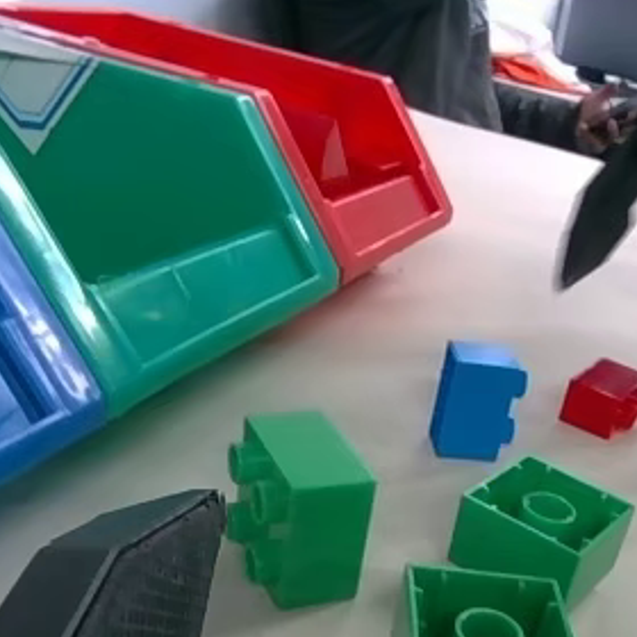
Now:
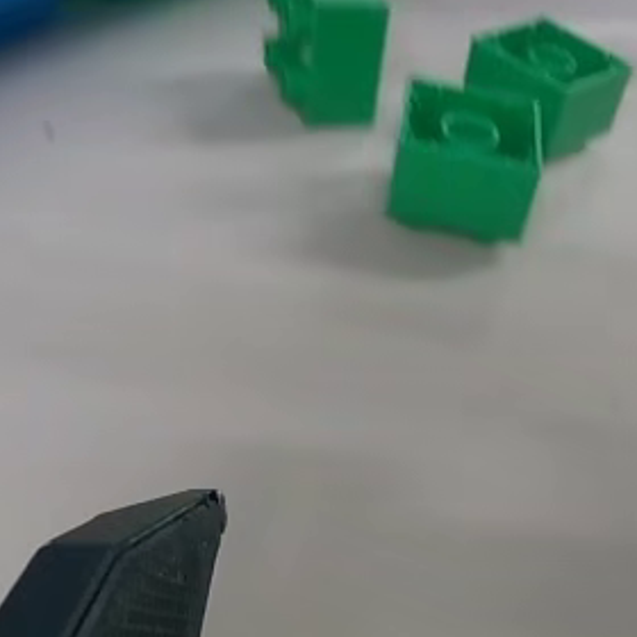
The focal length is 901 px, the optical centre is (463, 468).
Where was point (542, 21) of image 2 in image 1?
[530, 464]
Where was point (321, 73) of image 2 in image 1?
[300, 556]
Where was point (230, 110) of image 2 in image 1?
hidden
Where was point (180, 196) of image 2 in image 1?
out of view
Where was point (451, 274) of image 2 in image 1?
out of view
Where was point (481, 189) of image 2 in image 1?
out of view
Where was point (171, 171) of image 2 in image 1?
out of view
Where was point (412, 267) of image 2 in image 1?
out of view
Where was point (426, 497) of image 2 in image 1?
out of view
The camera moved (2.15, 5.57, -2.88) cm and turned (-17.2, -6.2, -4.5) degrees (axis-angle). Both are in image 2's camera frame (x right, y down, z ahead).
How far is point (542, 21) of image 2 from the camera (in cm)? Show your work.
Same point in image 1: (530, 464)
Lens distortion: small
With the camera's turn undone = (530, 464) rotated by (17.2, 6.2, 4.5) degrees = (647, 192)
Disparity in y = 192 − 21 = 171 px
Pixels from centre = 192 − 468 = -276 px
Depth = (focal length × move down − pixels from centre × move ahead) / disparity = (901 × 5.57 − (-276) × (-2.88)) / 171 = (5018.57 − 794.88) / 171 = 4223.69 / 171 = 24.7 cm
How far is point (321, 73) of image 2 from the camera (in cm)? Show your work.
Same point in image 1: (300, 556)
Lens distortion: small
With the camera's turn undone = (300, 556) rotated by (17.2, 6.2, 4.5) degrees = (402, 274)
Disparity in y = 274 − 73 = 201 px
Pixels from centre = 274 − 468 = -194 px
Depth = (focal length × move down − pixels from centre × move ahead) / disparity = (901 × 5.57 − (-194) × (-2.88)) / 201 = (5018.57 − 558.72) / 201 = 4459.85 / 201 = 22.2 cm
